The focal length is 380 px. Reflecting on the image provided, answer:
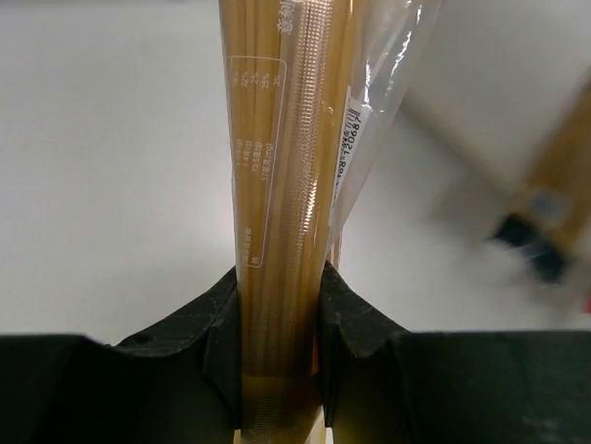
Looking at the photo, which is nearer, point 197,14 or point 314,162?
point 314,162

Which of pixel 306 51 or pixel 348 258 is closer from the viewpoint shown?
pixel 306 51

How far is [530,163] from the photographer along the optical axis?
385 mm

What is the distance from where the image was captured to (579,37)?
42.8cm

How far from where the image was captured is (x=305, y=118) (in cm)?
9.4

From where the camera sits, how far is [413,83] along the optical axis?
0.38 m

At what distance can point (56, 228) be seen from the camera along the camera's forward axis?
13.84 inches

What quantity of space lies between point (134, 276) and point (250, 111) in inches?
12.18

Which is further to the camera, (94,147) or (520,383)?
(94,147)

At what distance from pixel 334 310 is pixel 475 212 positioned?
40.4 centimetres

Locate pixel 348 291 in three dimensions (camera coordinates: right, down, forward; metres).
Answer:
(0.015, 0.019, 0.105)

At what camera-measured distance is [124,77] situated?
39.2 centimetres

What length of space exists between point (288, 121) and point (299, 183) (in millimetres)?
16

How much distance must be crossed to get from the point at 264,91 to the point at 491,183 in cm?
43.5

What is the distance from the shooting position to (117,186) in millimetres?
369

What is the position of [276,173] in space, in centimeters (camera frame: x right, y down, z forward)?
(-0.5, -1.2, 9.5)

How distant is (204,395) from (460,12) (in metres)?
0.47

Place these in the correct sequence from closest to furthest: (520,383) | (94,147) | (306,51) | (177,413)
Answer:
(520,383) → (177,413) → (306,51) → (94,147)

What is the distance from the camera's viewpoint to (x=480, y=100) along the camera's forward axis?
388mm

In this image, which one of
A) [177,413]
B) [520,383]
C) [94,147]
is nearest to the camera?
[520,383]

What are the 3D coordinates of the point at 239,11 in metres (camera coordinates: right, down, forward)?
(-0.014, -0.051, 0.092)

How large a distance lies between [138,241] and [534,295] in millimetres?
442

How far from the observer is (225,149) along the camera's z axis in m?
0.40
